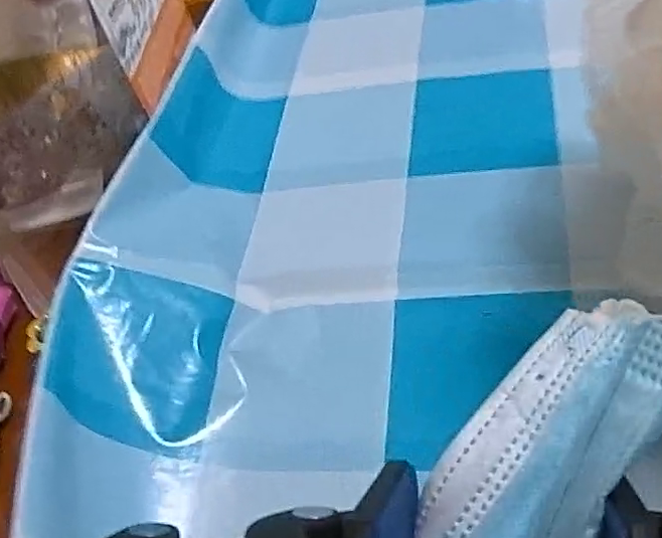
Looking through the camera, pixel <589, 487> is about 123 millimetres away.
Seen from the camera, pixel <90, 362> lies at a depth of 216 millimetres.
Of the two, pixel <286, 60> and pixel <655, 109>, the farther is pixel <286, 60>.
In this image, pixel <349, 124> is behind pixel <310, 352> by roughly 62 millimetres.
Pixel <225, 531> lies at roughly 203 millimetres from the camera.
